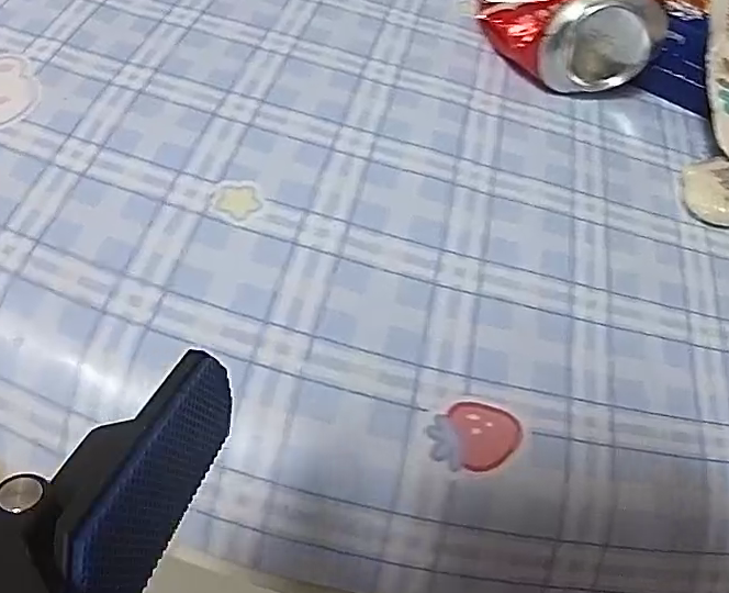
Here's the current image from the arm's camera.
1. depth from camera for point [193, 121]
0.262 metres
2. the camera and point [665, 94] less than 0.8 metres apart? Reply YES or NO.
YES
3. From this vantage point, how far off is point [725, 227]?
0.279 metres
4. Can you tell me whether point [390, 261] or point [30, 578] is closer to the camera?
point [30, 578]
